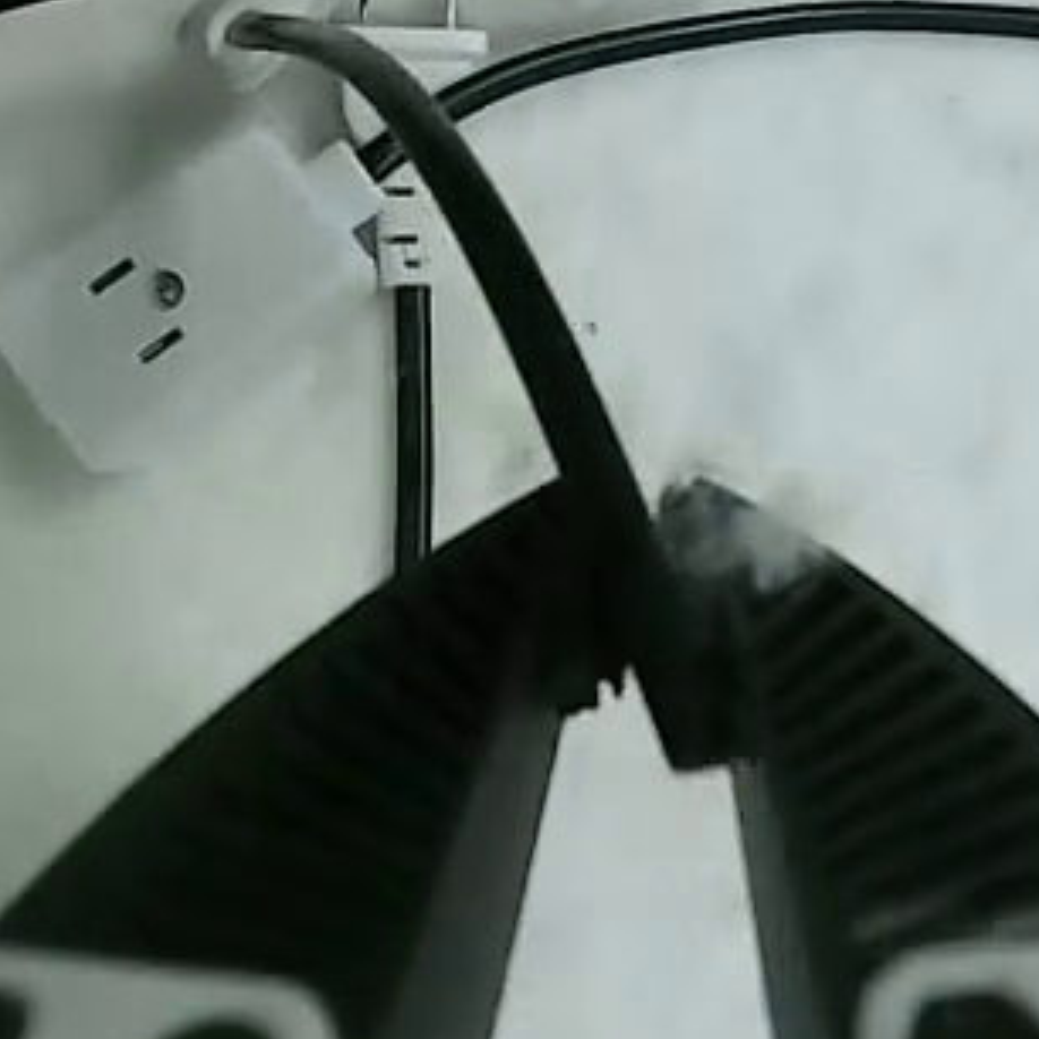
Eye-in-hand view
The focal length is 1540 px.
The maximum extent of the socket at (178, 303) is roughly 5.4 centimetres.
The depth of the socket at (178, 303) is 21.3 centimetres.
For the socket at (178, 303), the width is 3.1 centimetres.
